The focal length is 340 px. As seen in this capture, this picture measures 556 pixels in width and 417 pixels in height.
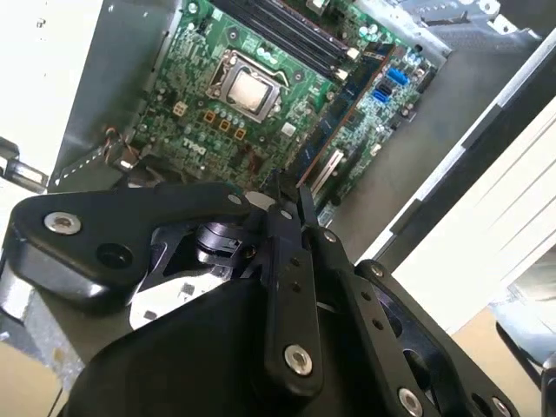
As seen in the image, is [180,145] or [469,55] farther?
[180,145]

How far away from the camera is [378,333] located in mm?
77

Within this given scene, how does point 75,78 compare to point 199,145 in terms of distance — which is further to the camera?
point 199,145

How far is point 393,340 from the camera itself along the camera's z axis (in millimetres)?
78

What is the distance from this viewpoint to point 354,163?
1.274ft

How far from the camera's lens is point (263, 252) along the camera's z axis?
0.327 feet

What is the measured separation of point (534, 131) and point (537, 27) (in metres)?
0.23

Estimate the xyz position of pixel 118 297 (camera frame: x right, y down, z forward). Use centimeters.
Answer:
(-3.0, 1.7, 6.6)

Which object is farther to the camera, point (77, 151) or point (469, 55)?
point (469, 55)

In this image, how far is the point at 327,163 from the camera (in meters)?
0.38

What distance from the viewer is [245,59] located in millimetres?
341

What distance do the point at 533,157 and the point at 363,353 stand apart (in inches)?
17.58

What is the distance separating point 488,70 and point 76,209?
1.024 feet

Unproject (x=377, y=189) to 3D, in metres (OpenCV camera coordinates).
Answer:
(0.103, -0.018, 0.352)

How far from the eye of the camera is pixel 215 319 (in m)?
0.07

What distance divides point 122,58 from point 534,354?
1.07m

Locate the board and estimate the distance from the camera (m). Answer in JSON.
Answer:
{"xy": [209, 112], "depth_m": 0.363}

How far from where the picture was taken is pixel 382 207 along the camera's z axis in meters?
0.33
